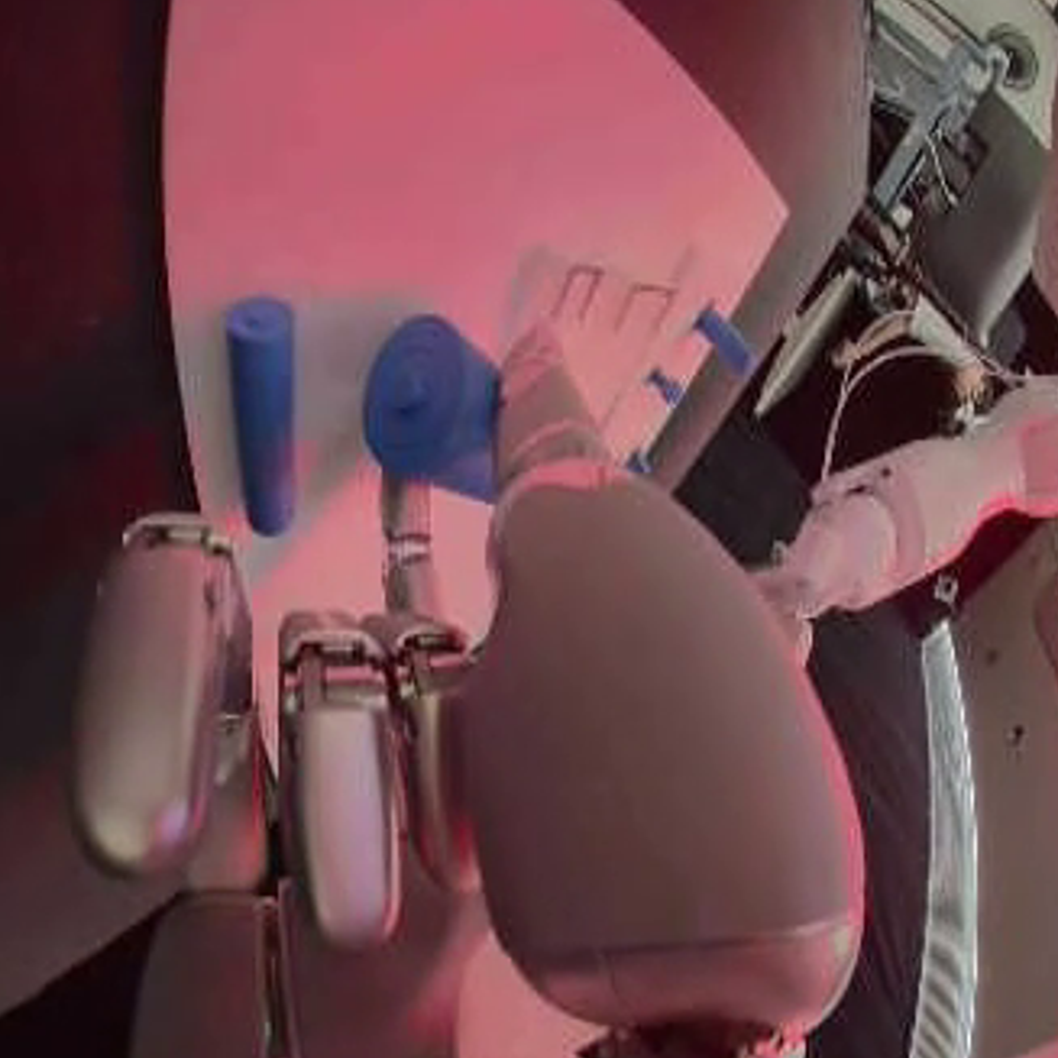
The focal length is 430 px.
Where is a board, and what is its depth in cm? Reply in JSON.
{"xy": [448, 85], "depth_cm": 7.3}
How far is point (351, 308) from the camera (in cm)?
9.8
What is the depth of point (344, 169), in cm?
7.3
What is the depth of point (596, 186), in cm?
12.2
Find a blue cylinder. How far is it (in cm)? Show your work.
Location: (260, 412)
Edge pixels: (257, 298), (268, 534)
Size in pixels = √((268 - 257)² + (534 - 298)²) = 236 px
True size ≈ 4.7 cm
Depth = focal length · true size / size in pixels = 430 · 4.7 / 236 = 8.6 cm
